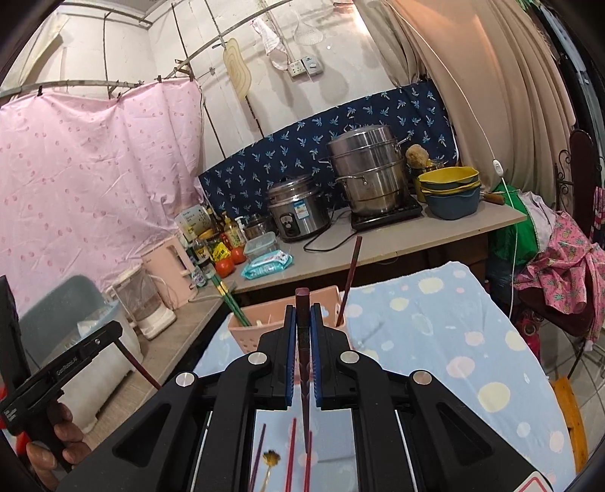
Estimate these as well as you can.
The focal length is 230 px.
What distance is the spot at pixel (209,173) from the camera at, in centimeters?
roughly 128.5 centimeters
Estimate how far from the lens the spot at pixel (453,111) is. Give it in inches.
roughly 30.0 inches
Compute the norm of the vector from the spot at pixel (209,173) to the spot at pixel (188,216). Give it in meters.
roughly 0.296 meters
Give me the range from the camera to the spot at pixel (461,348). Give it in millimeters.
roughly 305 millimeters
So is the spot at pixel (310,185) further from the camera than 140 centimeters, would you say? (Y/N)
N
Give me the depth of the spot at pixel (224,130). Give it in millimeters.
roughly 1246 millimeters
